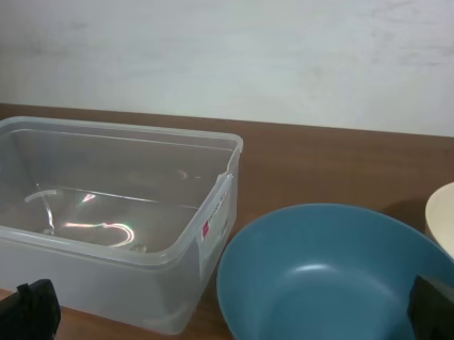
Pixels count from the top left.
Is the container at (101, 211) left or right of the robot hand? To center on the container at (101, 211), the arm must translate left.
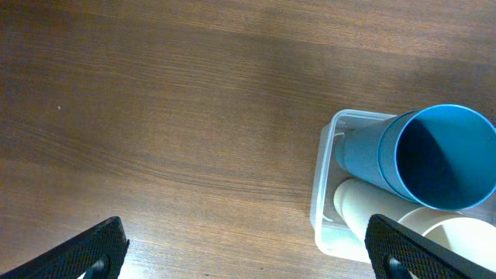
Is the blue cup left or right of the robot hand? To center on the blue cup, the arm must translate right.
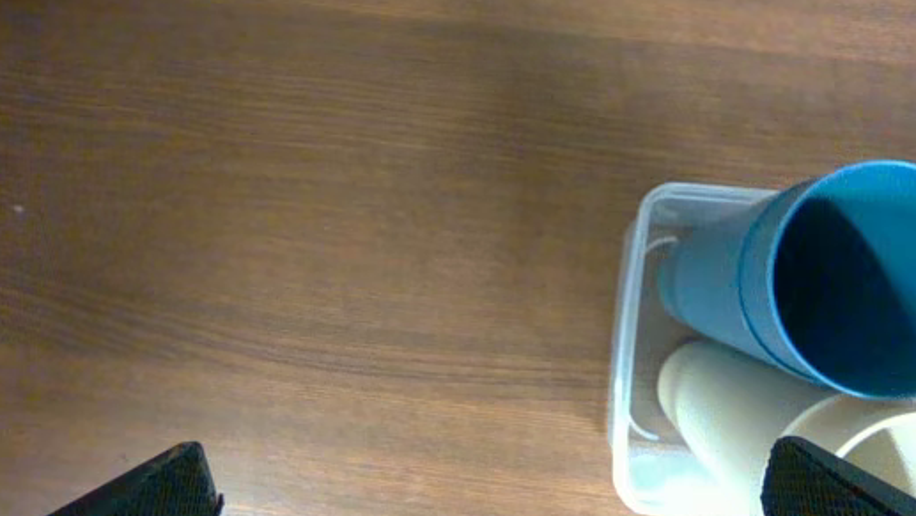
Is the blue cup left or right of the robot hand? To center on the blue cup, the arm must translate right.
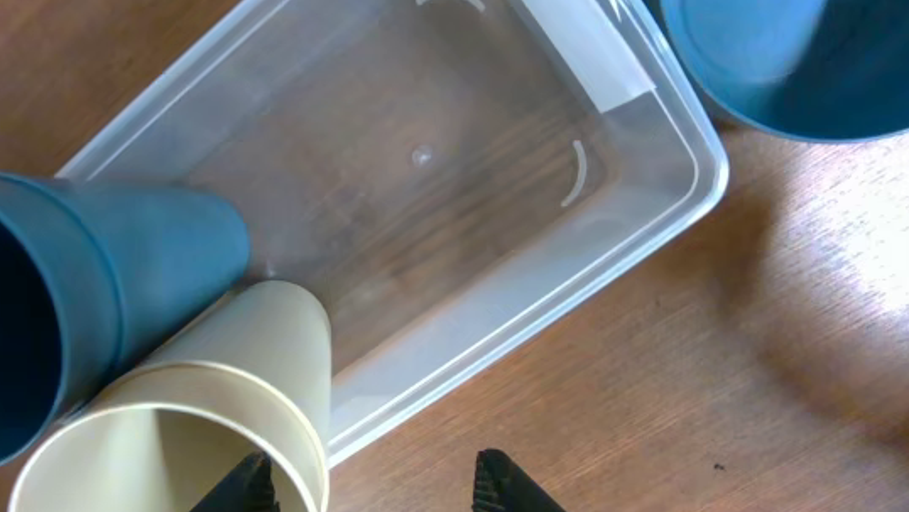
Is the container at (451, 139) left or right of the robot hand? To center on the container at (451, 139), the arm must translate right.
